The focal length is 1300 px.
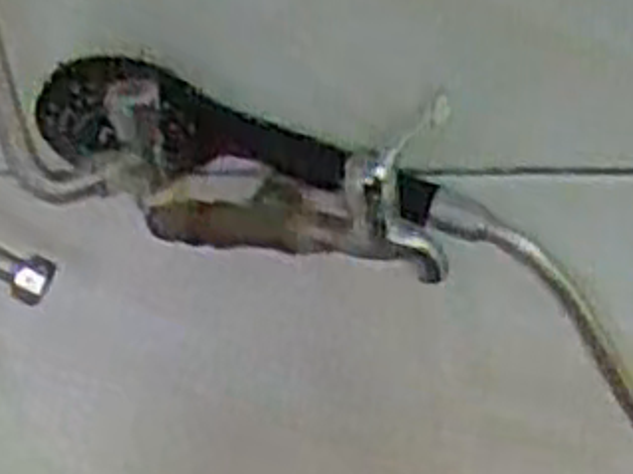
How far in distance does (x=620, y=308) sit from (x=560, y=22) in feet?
0.596

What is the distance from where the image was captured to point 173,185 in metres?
0.714

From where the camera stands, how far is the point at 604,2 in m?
0.662

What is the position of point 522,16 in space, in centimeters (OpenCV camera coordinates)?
(11.0, -11.8, 69.3)

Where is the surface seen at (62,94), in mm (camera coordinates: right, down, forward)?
(-126, -72, 702)

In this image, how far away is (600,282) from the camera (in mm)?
752

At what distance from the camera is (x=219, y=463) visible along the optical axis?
0.913m

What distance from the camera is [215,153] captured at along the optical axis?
2.356 feet

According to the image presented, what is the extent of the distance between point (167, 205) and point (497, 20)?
0.202 metres

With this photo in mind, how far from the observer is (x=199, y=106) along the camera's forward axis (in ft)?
2.339

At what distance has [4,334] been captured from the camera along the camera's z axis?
86.8cm

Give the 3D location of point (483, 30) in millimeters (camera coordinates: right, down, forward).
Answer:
(91, -113, 713)

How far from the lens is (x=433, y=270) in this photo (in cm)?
69.5

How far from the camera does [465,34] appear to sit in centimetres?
71.7
